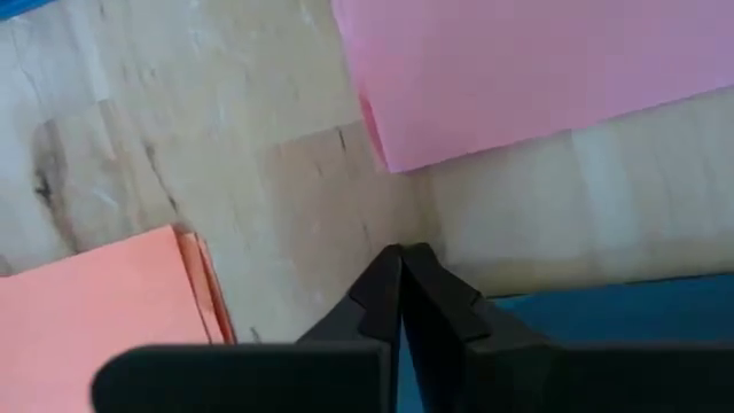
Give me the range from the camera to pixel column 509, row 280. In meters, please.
0.10 meters
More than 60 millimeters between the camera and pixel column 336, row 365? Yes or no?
no
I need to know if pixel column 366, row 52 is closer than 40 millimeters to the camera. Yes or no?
no
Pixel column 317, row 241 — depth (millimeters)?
108 millimeters
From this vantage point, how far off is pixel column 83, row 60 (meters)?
0.12 meters
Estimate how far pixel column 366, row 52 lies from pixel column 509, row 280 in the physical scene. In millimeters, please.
71 millimeters
